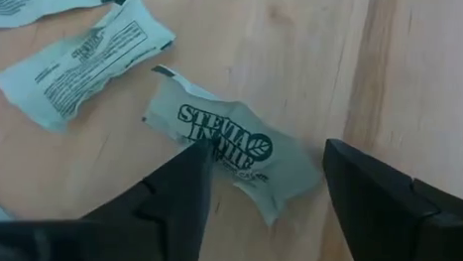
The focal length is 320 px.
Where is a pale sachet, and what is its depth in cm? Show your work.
Position in the image: (46, 83)
Edges: (21, 110), (147, 10)
Apparent span = √((147 - 21)² + (110 - 10)²) = 161 px
Real span ≈ 5.5 cm
Depth = focal length · real span / apparent span = 320 · 5.5 / 161 = 10.9 cm
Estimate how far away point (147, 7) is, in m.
0.12
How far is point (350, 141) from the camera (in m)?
0.11
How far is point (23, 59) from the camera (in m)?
0.12
